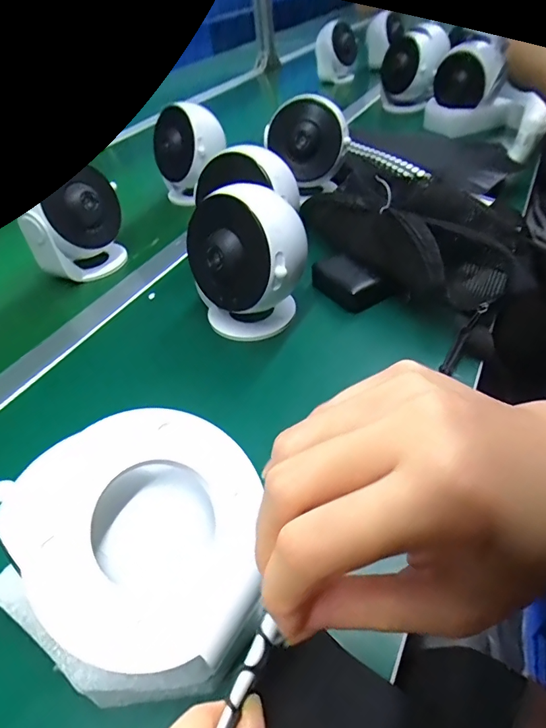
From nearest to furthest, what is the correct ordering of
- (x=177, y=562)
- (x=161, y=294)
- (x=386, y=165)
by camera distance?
(x=177, y=562), (x=161, y=294), (x=386, y=165)

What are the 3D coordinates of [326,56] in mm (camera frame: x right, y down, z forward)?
(128, -740, 1063)

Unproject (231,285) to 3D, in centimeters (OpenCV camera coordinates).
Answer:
(-3.5, -6.7, 38.0)

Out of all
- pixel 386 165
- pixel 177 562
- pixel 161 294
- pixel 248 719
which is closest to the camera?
pixel 248 719

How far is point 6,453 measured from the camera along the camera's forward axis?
350 mm

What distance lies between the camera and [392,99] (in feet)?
2.822

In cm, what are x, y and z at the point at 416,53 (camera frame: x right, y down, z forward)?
(25.7, -55.7, 79.2)

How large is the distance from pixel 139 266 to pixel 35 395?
218 mm

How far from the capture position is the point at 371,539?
0.333ft

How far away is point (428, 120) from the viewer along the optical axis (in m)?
0.832

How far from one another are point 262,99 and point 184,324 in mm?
1234

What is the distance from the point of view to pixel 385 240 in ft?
1.331

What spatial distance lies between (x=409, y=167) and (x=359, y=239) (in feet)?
0.725

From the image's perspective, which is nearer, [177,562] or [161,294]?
[177,562]

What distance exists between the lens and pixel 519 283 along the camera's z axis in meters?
0.412

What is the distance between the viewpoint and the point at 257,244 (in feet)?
1.151

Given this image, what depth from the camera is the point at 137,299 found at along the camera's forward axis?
48.0cm

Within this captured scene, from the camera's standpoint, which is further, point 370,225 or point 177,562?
point 370,225

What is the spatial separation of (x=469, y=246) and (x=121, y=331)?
351mm

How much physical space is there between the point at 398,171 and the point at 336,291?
0.271 m

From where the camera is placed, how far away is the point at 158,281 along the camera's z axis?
48.4 cm

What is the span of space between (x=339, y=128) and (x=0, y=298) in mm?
473

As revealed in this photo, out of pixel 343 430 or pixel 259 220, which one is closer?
pixel 343 430
